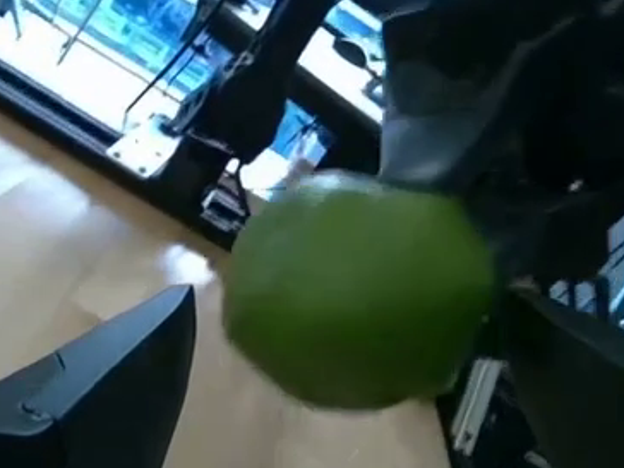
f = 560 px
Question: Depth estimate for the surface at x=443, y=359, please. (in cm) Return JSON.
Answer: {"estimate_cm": 10.4}

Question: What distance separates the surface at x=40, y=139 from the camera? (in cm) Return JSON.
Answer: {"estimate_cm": 53.4}

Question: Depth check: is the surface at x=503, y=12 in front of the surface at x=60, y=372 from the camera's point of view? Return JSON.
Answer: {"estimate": false}

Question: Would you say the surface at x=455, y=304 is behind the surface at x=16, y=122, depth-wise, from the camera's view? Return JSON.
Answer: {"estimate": false}

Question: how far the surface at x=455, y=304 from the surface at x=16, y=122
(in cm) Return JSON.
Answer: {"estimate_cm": 55.0}

